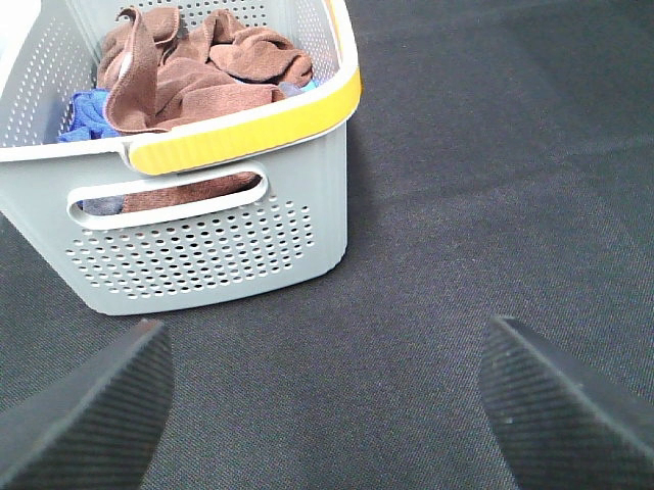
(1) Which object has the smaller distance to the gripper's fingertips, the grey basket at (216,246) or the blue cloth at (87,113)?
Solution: The grey basket.
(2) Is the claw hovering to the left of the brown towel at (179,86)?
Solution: No.
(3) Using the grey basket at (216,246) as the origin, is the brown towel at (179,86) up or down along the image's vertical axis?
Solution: Up.
